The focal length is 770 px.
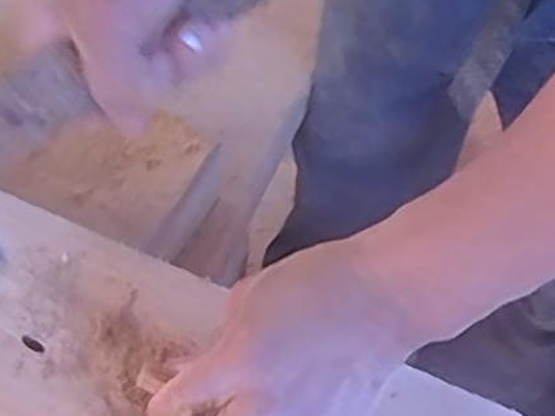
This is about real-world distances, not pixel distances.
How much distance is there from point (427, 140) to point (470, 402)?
0.351 m

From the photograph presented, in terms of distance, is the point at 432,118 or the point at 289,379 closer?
the point at 289,379

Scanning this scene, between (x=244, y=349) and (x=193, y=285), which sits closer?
(x=244, y=349)

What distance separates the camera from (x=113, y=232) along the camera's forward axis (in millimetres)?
514

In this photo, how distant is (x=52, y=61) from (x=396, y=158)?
1.466 feet

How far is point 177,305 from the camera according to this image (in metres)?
0.441

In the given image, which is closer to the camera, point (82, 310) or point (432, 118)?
point (82, 310)

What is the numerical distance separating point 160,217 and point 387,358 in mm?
217

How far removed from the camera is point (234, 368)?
13.49 inches

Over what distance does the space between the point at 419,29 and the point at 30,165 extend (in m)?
0.293

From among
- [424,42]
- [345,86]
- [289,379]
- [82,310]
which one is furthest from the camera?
[345,86]

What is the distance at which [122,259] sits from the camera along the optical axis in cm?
45.2

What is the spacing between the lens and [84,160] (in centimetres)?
54.2

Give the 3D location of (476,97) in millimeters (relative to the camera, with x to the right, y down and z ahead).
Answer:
(135, -75, 536)

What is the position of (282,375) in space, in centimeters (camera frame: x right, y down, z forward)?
(0.2, 7.4, 34.2)

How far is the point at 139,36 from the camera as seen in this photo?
0.349 m

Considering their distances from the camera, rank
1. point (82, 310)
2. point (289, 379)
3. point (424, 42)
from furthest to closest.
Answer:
point (424, 42), point (82, 310), point (289, 379)

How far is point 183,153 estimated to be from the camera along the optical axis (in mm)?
550

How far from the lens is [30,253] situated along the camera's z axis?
1.461ft

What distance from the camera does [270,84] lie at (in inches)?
26.24

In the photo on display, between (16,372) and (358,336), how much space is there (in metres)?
0.189

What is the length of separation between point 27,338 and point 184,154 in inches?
7.23

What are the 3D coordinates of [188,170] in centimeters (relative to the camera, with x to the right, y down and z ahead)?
(-6.4, -2.7, 54.6)
